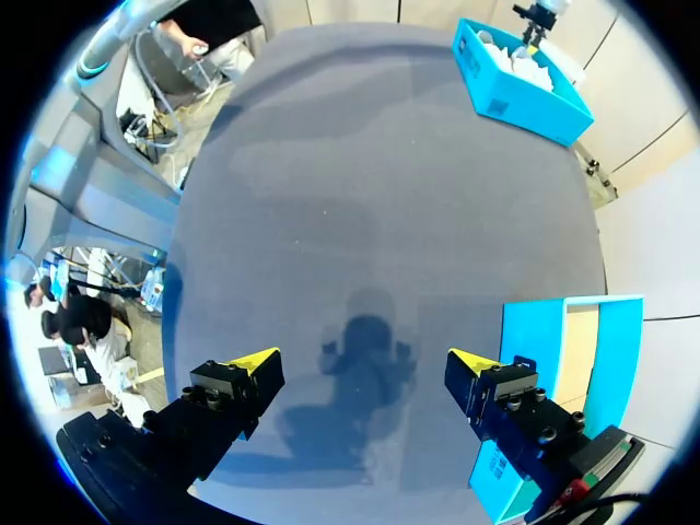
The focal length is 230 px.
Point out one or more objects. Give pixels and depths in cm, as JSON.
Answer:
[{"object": "table", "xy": [361, 196], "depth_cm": 35.6}]

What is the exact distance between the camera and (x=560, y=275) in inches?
12.83

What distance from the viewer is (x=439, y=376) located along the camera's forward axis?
31.0 centimetres

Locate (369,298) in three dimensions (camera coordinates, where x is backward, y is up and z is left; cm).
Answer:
(-33.1, -4.2, -0.5)

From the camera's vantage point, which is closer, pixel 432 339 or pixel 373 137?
pixel 432 339

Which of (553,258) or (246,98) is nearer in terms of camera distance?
(553,258)

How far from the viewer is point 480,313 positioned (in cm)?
32.3

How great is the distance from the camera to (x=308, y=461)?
0.288 metres

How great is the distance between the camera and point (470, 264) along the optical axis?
0.335 meters

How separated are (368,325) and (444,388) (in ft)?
0.518

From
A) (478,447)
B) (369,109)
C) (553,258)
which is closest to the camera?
(478,447)

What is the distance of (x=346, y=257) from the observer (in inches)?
13.44

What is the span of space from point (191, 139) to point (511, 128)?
7.332ft

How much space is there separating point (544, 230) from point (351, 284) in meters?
0.376

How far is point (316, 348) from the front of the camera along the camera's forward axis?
0.322 meters

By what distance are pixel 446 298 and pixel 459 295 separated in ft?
0.072

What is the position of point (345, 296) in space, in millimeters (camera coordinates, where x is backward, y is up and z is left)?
(-332, -41, 29)

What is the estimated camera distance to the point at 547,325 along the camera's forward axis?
0.920ft
